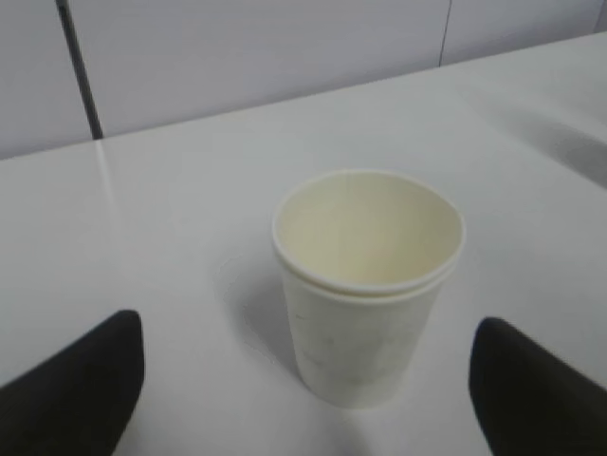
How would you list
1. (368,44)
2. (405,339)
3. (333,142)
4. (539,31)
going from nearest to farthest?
(405,339) → (333,142) → (368,44) → (539,31)

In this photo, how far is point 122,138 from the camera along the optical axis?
0.409m

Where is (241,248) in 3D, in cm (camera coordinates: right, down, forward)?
(-3.9, 2.2, 29.1)

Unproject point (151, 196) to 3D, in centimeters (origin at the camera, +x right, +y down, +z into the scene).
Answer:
(-11.0, -1.2, 33.7)

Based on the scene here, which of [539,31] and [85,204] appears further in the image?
[539,31]

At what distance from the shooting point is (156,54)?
0.398 m

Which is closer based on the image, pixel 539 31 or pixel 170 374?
pixel 170 374

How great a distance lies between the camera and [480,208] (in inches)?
12.82

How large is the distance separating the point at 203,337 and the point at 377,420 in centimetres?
9.3

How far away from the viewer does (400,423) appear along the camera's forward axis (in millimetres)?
199

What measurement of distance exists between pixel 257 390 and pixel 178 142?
10.01 inches

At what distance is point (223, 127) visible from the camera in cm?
42.6

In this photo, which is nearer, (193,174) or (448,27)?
(193,174)

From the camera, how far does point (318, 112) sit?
45.4cm

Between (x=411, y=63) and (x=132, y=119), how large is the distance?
12.57 inches

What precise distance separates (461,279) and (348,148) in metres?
0.165

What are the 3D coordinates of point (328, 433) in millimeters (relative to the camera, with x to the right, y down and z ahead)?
(10, 92, 195)

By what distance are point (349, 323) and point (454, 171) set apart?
241 mm

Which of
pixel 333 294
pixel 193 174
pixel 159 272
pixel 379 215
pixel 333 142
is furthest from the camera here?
pixel 333 142

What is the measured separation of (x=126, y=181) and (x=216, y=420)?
8.33 inches

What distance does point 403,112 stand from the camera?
17.80 inches

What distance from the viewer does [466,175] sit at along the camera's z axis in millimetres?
361

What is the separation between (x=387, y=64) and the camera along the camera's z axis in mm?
530
